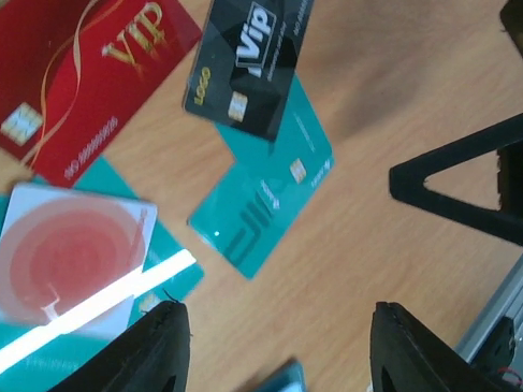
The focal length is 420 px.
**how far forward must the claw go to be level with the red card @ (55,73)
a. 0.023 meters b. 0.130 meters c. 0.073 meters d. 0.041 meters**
c

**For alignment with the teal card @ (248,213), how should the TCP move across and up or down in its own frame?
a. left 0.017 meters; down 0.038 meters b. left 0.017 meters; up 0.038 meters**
a

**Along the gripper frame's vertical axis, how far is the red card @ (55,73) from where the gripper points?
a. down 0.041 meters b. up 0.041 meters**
b

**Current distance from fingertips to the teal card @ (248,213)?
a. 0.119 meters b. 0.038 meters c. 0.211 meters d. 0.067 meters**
a

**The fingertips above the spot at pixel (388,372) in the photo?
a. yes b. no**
a

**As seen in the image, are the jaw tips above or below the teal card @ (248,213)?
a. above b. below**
b

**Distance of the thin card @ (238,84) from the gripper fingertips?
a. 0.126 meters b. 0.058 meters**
a

